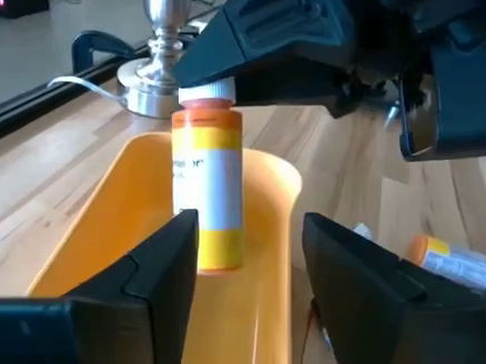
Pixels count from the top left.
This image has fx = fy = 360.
Query: What is the distance between the camera and the bottle in m?
Result: 0.157 metres.
Query: How far left/right must the TCP travel to sit in line with the bottle in m?
Result: Left by 0.019 metres.
